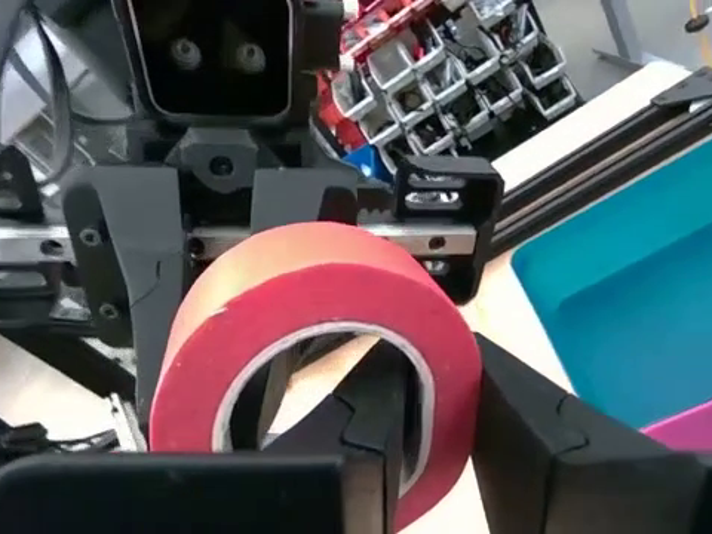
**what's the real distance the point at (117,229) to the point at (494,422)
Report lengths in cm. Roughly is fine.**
10

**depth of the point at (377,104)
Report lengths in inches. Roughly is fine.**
80

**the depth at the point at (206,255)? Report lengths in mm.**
148

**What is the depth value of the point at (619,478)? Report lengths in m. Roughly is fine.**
0.04

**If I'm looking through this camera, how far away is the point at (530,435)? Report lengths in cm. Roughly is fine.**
6

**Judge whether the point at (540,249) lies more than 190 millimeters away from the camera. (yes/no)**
yes

